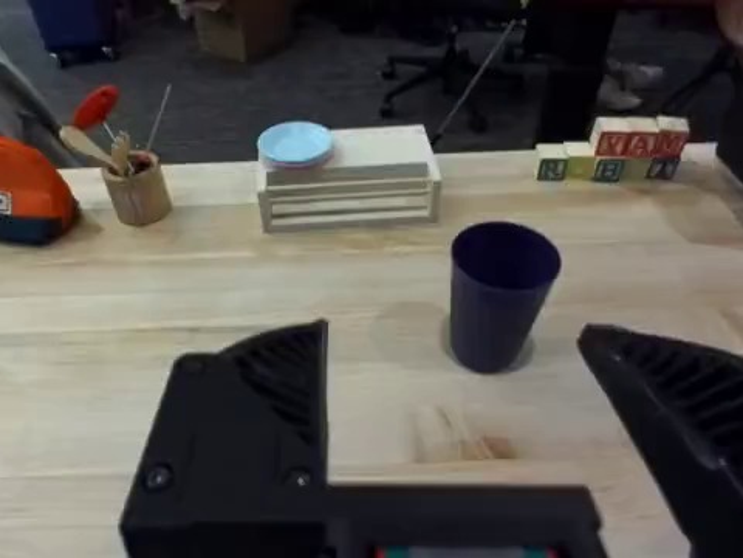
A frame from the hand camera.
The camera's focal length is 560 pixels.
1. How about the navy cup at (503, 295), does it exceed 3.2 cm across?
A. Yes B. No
A.
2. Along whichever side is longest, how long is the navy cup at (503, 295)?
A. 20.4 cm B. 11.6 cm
B.
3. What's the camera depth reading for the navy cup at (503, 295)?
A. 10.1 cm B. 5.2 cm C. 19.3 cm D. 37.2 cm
D.
